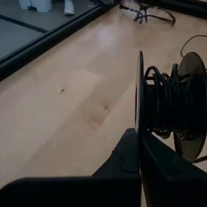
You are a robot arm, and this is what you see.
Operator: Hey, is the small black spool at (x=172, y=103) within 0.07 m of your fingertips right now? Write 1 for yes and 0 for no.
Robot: 1
